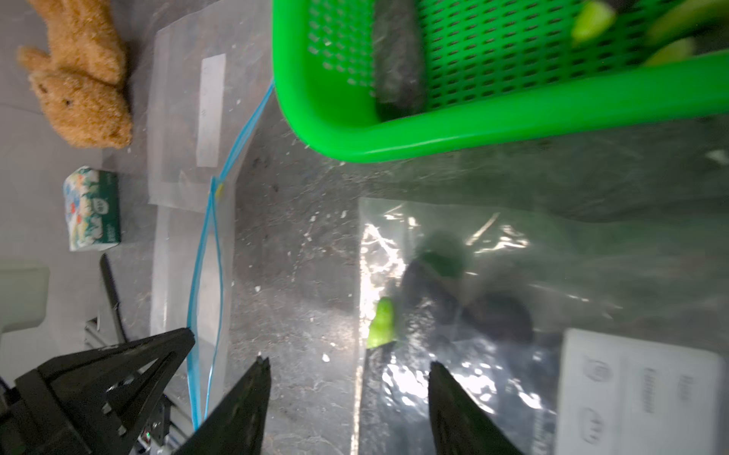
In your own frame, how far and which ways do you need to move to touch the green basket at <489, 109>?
Right by 5.1 centimeters / up by 8.2 centimeters / forward by 4.1 centimeters
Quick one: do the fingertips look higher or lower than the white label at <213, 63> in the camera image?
Lower
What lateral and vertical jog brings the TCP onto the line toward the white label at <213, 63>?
Left by 18.9 centimeters / up by 12.0 centimeters
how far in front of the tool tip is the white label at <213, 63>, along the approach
33.8 centimeters
